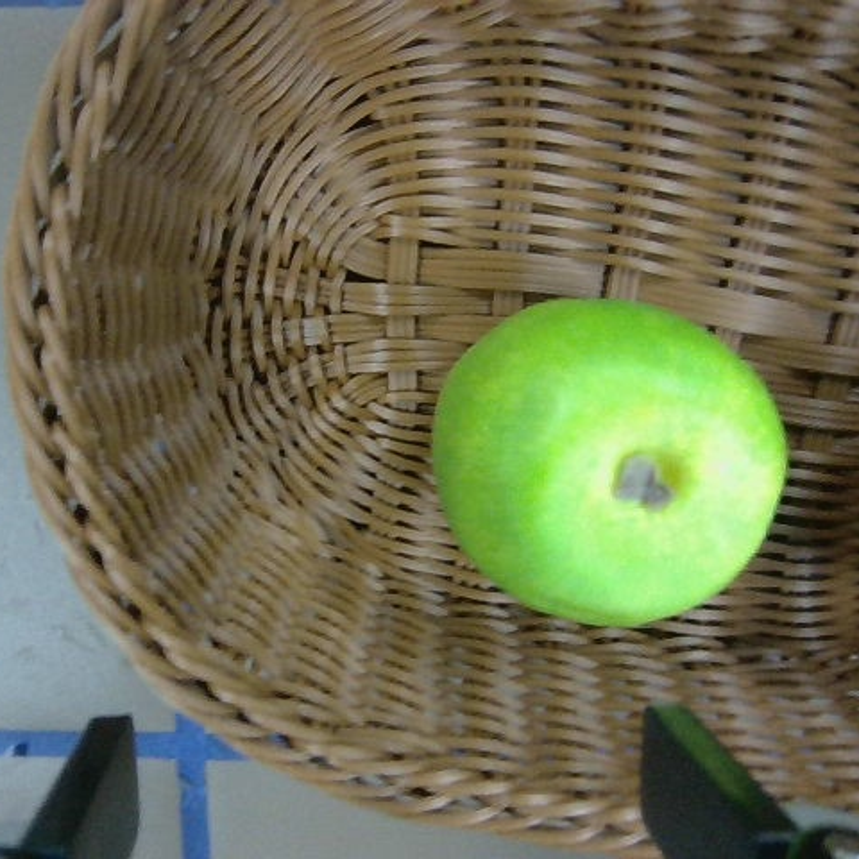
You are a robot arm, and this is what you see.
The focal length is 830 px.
[request] What is the forward (approach-axis) distance from the jaw tips to the green apple?
[reply] 2 cm.
[request] Before grasping the green apple, should you move the gripper right? Write 1 for yes and 0 for no.
[reply] 1
[request] up or down in the cam view to aim at the green apple
[reply] Up.
